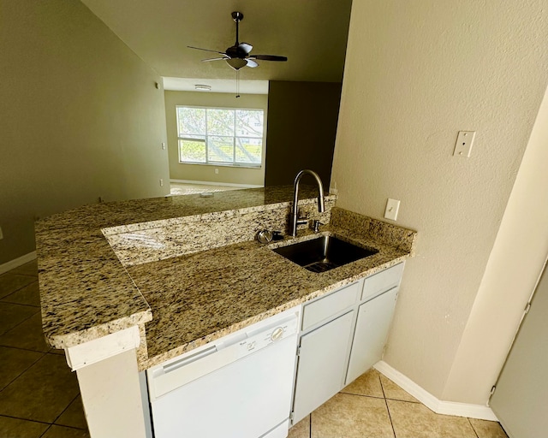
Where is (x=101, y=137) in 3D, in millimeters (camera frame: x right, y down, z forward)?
(-2360, -1119, 3650)

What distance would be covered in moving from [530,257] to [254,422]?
1.41 meters

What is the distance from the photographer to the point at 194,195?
1.64m

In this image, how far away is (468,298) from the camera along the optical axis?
4.31 ft

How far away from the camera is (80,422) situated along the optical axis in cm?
133

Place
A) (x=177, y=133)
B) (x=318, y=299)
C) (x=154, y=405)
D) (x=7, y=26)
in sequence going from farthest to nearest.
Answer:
(x=177, y=133) → (x=7, y=26) → (x=318, y=299) → (x=154, y=405)

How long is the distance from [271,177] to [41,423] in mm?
4606

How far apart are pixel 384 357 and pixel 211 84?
644cm

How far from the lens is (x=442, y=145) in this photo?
1.28 m

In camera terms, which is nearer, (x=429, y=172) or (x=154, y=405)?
(x=154, y=405)

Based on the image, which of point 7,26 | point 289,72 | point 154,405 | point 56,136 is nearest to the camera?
point 154,405

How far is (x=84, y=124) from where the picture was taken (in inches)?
132

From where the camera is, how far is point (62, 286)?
0.68m

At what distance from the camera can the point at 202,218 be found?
50.0 inches

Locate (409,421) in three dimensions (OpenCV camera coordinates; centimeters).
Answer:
(74, 111, 146)

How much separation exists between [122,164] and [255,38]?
269 centimetres

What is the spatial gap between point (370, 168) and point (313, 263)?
670mm

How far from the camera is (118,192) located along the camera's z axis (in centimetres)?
412

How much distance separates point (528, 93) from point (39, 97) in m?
3.90

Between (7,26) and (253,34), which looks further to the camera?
(253,34)

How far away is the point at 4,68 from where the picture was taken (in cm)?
244

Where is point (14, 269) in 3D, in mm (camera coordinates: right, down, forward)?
(-2577, 497, 2646)
